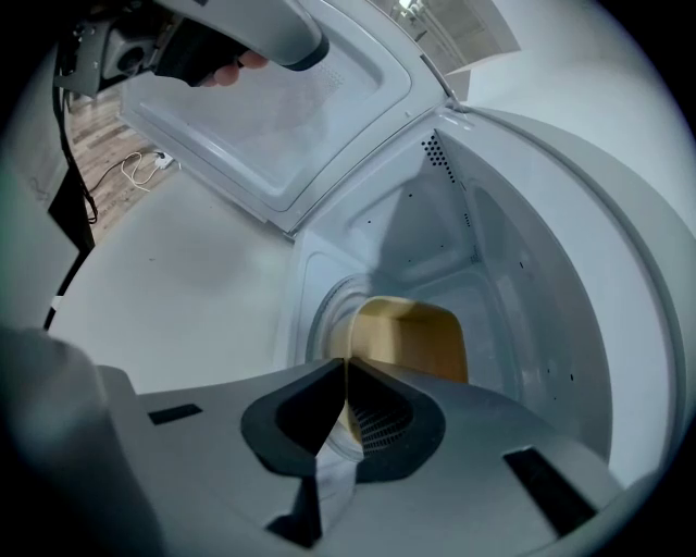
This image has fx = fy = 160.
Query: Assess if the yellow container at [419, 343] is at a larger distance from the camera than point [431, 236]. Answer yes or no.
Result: No
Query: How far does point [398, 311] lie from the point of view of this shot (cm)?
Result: 16.1 centimeters
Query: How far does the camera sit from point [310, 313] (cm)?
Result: 16.7 centimeters
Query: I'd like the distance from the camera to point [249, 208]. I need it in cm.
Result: 18.6 centimeters
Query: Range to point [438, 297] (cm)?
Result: 31.6 centimeters
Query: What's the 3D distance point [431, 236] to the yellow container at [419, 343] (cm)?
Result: 16.3 centimeters
